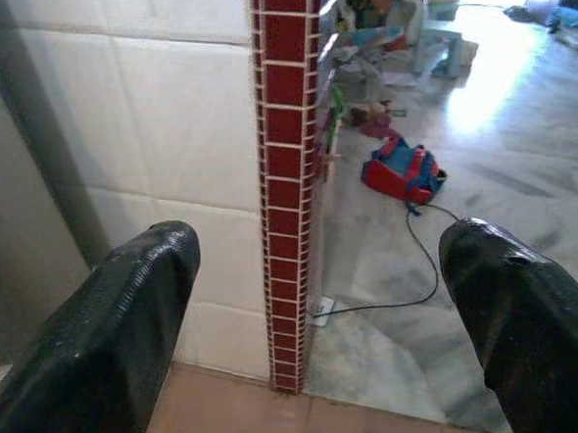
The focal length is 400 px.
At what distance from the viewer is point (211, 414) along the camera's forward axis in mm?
833

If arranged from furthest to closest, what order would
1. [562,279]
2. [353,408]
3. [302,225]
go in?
[353,408]
[302,225]
[562,279]

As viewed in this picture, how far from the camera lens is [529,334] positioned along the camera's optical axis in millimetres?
65

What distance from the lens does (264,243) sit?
586 mm

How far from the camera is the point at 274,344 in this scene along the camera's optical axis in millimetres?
767

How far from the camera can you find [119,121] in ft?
1.71

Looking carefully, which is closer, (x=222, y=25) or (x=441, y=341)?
(x=222, y=25)

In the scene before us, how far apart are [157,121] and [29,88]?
17.3 centimetres

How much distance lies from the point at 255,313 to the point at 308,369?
0.859ft

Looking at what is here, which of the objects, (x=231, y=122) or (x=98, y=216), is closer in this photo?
(x=231, y=122)

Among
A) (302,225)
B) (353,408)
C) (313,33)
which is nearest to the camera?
(313,33)

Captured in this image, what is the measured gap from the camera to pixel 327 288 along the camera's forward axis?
106.9cm

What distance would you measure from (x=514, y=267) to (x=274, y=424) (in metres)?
0.86

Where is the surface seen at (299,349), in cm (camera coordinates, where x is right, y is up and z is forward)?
(2.0, -25.3, 76.3)

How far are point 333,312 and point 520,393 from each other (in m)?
0.97

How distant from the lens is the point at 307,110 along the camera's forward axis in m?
0.44

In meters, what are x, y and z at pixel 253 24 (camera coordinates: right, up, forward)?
(-0.035, 0.190, 0.399)

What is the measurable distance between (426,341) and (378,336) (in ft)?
0.38

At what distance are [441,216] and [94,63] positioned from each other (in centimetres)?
110.3

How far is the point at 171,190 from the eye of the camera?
1.888 ft

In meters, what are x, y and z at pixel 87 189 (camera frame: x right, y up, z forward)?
(-0.304, 0.041, 0.614)

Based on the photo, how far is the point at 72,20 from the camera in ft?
1.47

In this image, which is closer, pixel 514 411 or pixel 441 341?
pixel 514 411
